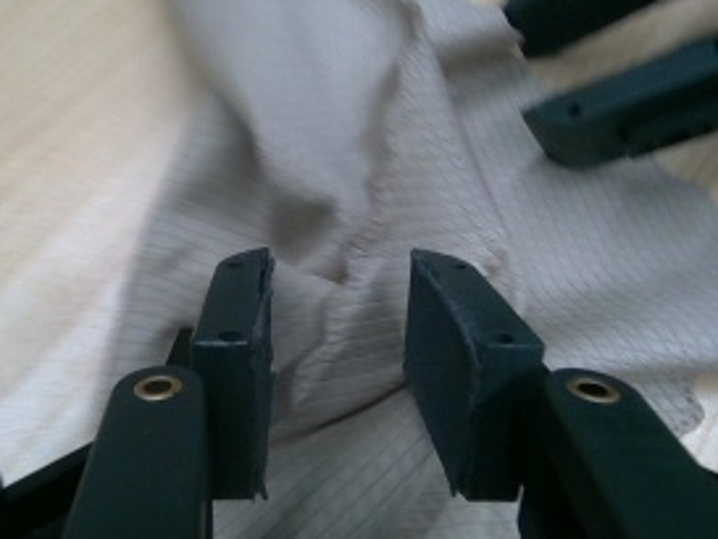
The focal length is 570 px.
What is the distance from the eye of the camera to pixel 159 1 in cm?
15.8

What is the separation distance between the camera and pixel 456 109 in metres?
0.14

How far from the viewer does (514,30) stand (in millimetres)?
145

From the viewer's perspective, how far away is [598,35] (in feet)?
0.56

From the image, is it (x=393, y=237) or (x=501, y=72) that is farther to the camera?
(x=501, y=72)

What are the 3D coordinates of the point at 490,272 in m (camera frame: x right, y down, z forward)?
(0.025, 0.001, 0.116)

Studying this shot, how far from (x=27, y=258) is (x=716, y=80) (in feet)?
0.49

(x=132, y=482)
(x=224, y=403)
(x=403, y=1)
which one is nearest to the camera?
(x=132, y=482)

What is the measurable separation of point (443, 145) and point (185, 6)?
0.09 m

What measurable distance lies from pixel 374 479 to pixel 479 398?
1.31 inches

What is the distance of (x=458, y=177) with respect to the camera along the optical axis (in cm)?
12.0

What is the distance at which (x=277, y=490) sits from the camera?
0.10 meters

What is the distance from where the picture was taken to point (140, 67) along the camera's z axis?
0.15 metres

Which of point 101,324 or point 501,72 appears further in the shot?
point 501,72

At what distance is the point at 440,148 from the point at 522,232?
2.5cm

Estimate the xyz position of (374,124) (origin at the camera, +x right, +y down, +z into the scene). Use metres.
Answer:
(0.003, -0.032, 0.127)

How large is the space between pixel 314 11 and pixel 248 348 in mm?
100

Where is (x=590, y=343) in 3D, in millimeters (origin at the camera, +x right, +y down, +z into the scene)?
(43, 14, 114)

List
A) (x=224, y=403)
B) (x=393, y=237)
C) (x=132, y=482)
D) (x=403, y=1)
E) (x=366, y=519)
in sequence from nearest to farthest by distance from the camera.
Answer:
(x=132, y=482)
(x=224, y=403)
(x=366, y=519)
(x=393, y=237)
(x=403, y=1)

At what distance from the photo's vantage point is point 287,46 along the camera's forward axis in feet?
0.43

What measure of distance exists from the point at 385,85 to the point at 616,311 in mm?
68

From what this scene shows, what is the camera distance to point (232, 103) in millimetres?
132

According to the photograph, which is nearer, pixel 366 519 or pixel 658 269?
pixel 366 519
